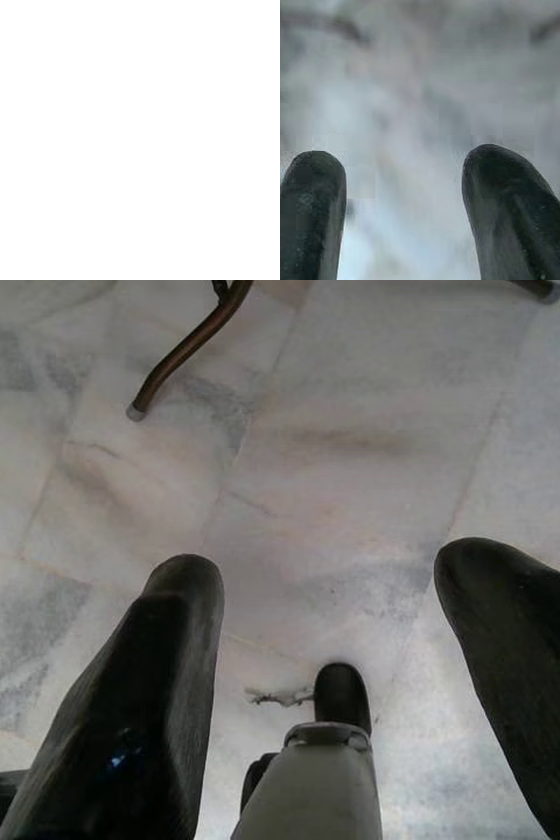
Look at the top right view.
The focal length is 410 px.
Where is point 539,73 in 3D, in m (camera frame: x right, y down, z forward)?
(0.258, -0.142, 0.906)

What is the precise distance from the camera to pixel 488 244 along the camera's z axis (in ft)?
0.282

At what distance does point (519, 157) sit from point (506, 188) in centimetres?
1.8

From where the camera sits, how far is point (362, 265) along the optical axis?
2.446 feet

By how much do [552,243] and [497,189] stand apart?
19 millimetres

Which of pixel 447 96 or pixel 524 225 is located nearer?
pixel 524 225

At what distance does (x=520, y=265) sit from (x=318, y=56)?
991 mm

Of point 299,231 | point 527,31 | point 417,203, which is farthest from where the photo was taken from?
point 527,31

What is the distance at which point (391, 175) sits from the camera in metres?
0.821

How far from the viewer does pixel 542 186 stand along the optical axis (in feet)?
0.266

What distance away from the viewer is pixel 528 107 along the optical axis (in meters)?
0.875

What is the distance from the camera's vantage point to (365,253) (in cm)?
75.5

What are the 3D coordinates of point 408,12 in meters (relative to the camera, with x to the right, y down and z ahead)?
(-0.030, -0.321, 1.027)

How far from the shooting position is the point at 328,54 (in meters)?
0.987

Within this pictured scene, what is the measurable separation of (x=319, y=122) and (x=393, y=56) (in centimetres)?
23.7

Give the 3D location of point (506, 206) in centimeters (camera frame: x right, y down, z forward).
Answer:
(1.6, 1.2, 7.5)

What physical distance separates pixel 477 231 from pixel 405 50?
35.57 inches

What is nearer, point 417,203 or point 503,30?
point 417,203

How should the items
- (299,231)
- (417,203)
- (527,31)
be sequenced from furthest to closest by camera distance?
(527,31) > (417,203) > (299,231)

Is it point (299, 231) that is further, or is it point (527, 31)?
point (527, 31)

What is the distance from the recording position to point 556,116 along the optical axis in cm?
86.9

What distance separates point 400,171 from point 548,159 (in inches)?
11.73

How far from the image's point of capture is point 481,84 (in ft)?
2.951
